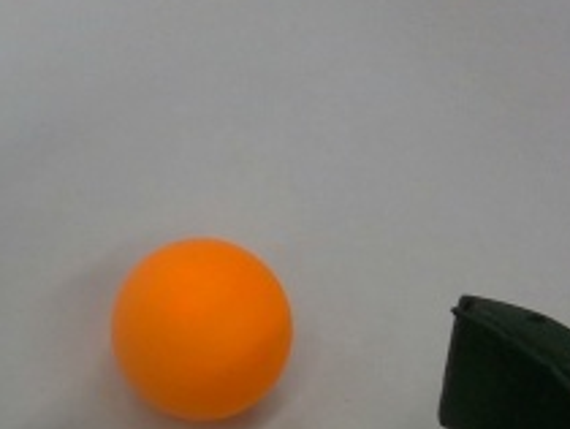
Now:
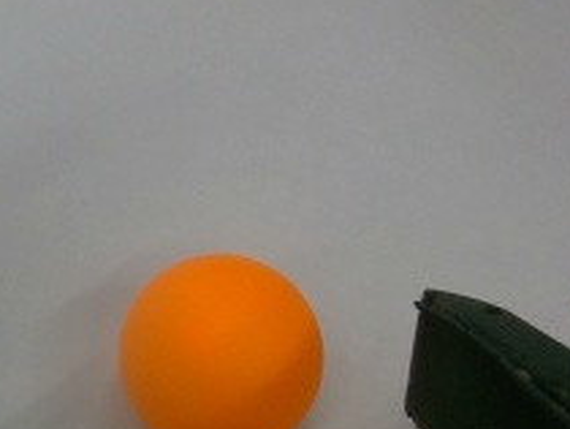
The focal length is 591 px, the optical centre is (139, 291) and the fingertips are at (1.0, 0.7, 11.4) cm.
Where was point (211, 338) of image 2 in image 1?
[194, 314]
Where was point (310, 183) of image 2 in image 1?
[292, 175]
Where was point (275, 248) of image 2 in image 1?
[256, 237]
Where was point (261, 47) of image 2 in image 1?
[245, 45]
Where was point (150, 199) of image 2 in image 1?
[138, 189]
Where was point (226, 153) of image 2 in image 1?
[211, 146]
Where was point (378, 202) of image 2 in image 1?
[358, 194]
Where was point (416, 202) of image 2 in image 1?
[395, 195]
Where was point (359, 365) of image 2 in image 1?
[328, 341]
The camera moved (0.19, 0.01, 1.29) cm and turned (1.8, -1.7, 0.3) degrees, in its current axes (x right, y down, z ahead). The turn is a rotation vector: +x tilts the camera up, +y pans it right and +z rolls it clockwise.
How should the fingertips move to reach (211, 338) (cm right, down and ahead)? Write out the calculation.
Match in image 1: (194, 314)
Lens distortion: small
Without the rotation = (194, 314) rotated by (-1.8, 1.7, -0.3) degrees = (212, 332)
Disparity in y = 332 − 338 = -6 px, too small to triangulate
Estimated depth ≈ 10.2 cm
Right of the camera = (x − centre x) × depth / focal length = (211 − 139) × 10.2 / 591 = 1.2 cm
Down from the camera = (y − centre y) × depth / focal length = (338 − 291) × 10.2 / 591 = 0.8 cm
From the fingertips = (right, down, depth) − fingertips = (1.2, 0.8, 10.2) − (1.0, 0.7, 11.4) = (0.2, 0.1, -1.2) cm
Between the fingers? yes
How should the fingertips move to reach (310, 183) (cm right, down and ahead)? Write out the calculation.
Match in image 1: (292, 175)
Lens distortion: small
Without the rotation = (292, 175) rotated by (-1.8, 1.7, -0.3) degrees = (309, 192)
Disparity in y = 192 − 183 = 9 px, too small to triangulate
Estimated depth ≈ 17.1 cm
Right of the camera = (x − centre x) × depth / focal length = (310 − 139) × 17.1 / 591 = 4.9 cm
Down from the camera = (y − centre y) × depth / focal length = (183 − 291) × 17.1 / 591 = -3.1 cm
From the fingertips = (right, down, depth) − fingertips = (4.9, -3.1, 17.1) − (1.0, 0.7, 11.4) = (3.9, -3.8, 5.7) cm
Between the fingers? no
